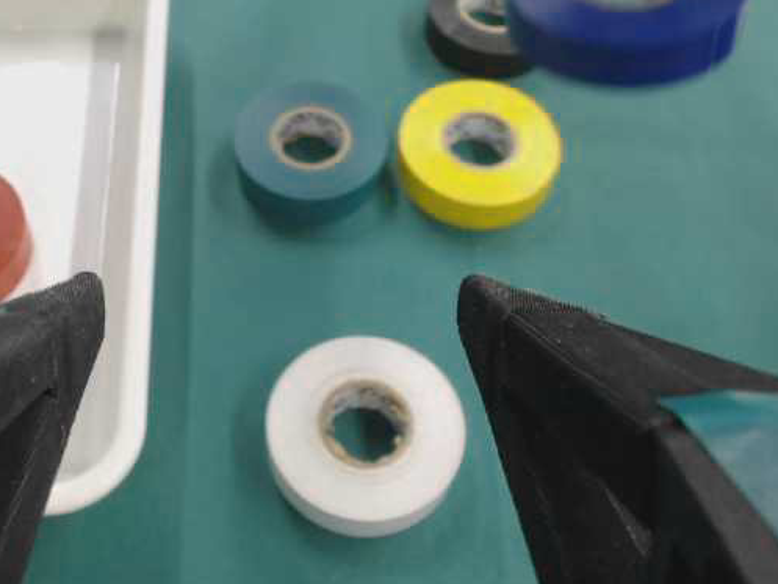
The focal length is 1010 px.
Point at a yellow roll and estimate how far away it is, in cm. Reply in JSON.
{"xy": [457, 115], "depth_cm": 47.8}
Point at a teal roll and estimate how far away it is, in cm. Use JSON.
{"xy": [310, 141], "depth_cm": 48.7}
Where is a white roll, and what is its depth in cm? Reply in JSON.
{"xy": [352, 497], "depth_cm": 37.5}
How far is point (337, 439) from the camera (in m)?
0.407
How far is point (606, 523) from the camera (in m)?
0.131
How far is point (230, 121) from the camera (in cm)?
50.2
